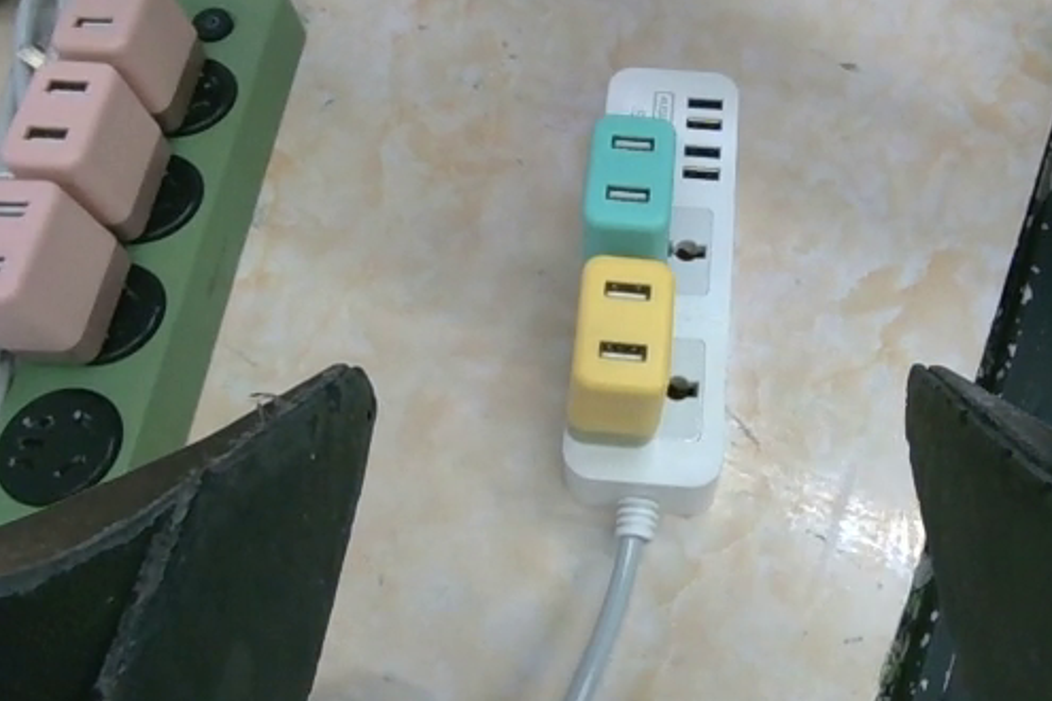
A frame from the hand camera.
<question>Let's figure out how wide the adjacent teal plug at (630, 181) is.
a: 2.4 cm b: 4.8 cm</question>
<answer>a: 2.4 cm</answer>
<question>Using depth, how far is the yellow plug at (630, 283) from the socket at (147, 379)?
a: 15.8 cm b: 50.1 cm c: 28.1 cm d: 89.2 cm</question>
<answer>a: 15.8 cm</answer>
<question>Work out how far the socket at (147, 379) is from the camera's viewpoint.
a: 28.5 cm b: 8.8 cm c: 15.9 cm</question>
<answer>a: 28.5 cm</answer>
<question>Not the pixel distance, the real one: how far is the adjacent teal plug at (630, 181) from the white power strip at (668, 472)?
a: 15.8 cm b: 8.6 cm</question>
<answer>b: 8.6 cm</answer>
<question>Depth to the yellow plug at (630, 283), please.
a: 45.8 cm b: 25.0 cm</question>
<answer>b: 25.0 cm</answer>
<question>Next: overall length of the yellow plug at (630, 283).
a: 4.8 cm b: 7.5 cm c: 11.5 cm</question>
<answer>a: 4.8 cm</answer>
